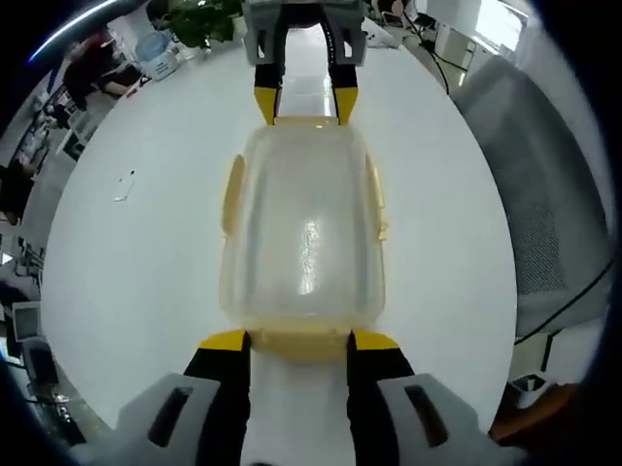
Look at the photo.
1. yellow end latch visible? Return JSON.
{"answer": true}
